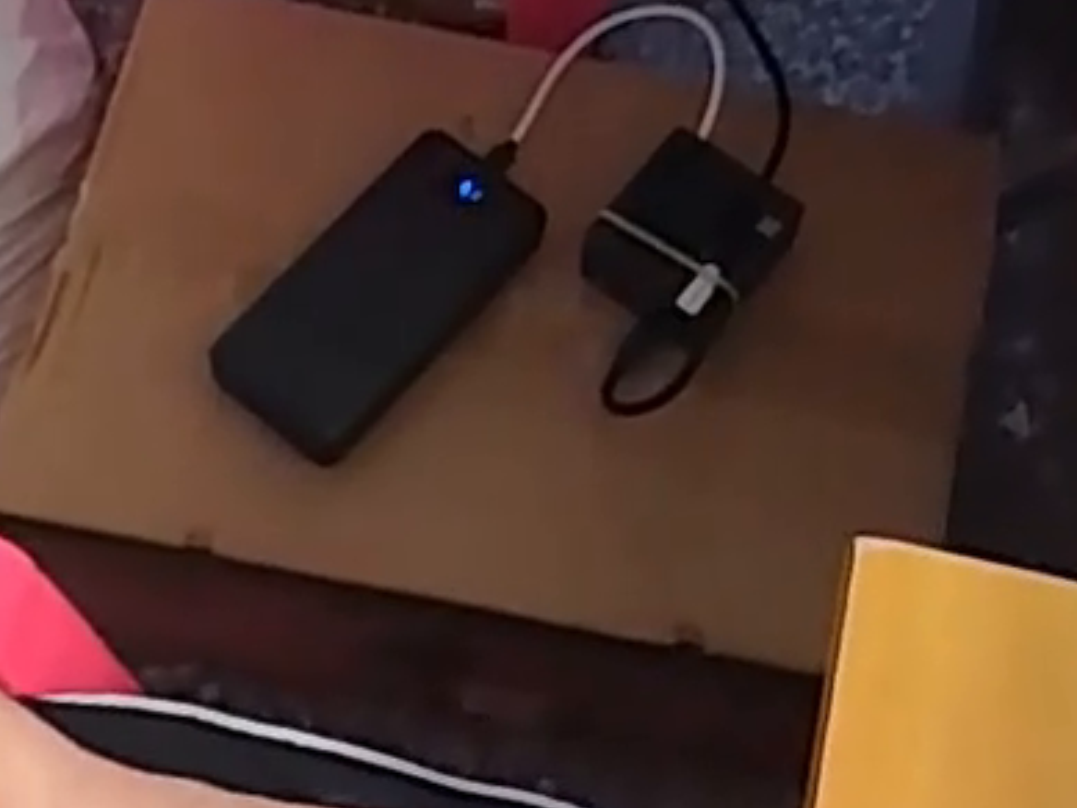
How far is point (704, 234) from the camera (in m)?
0.772
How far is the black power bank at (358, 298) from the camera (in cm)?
78.6
